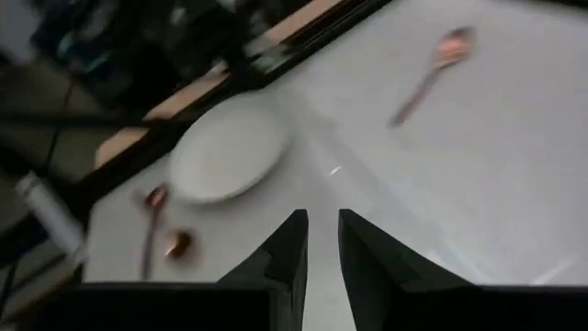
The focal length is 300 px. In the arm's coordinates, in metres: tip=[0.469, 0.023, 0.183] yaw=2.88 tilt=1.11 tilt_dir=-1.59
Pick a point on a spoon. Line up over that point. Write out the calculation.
Spoon: at (454, 49)
Spot straight below the gripper: (411, 321)
Offset right in the picture ~ 0.127 m
Offset up in the picture ~ 0.296 m
Picture right, in the arm's axes = (cos(yaw), sin(yaw)) = (cos(2.88), sin(2.88)) = (-0.966, 0.259)
Picture up, in the arm's axes = (-sin(yaw), cos(yaw)) = (-0.259, -0.966)
Move = offset right * picture right + offset up * picture up = 0.127 * (-0.966, 0.259) + 0.296 * (-0.259, -0.966) = (-0.199, -0.253) m
Target = tip + move = (0.469, 0.023) + (-0.199, -0.253) = (0.270, -0.230) m
Distance to move = sqrt((-0.199)**2 + (-0.253)**2) = 0.322 m
Lined up before moving (within 0.02 m)? 0.322 >= 0.02, so no
